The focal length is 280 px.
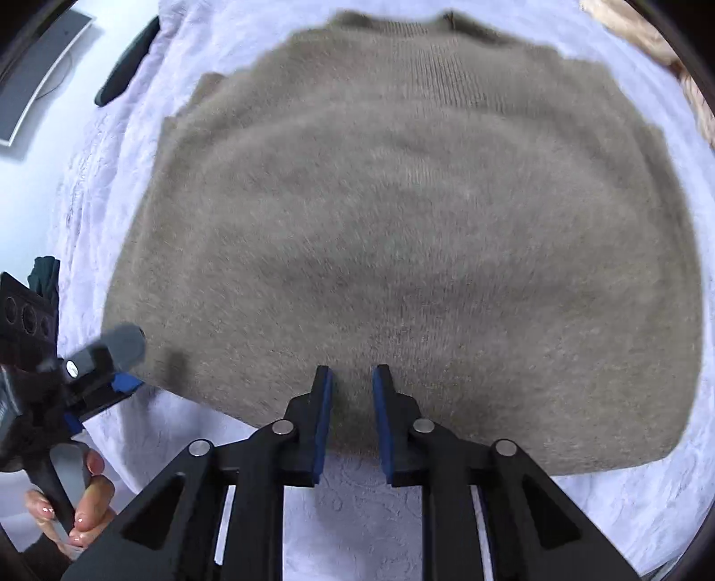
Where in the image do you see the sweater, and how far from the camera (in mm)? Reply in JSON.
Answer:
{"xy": [402, 224], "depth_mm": 123}

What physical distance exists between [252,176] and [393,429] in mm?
159

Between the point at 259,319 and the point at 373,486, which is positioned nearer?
the point at 373,486

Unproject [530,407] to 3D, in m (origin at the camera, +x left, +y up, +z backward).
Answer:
(-0.081, -0.047, -0.098)

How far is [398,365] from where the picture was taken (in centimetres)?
11.6

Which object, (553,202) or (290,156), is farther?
(290,156)

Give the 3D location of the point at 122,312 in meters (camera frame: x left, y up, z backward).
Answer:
(0.189, -0.007, -0.165)

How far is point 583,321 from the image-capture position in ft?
0.313

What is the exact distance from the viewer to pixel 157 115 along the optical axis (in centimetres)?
18.1

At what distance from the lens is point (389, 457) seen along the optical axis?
2.70 inches

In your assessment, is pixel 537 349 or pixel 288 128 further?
pixel 288 128

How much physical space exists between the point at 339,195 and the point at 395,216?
32mm

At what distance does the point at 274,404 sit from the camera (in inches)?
4.97

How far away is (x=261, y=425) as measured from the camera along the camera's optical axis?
127 mm

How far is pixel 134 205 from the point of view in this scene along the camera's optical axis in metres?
0.180

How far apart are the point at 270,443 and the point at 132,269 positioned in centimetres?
20.1

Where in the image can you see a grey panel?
(40, 76)

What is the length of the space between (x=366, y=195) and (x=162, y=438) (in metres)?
0.221

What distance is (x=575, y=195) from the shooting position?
102 mm
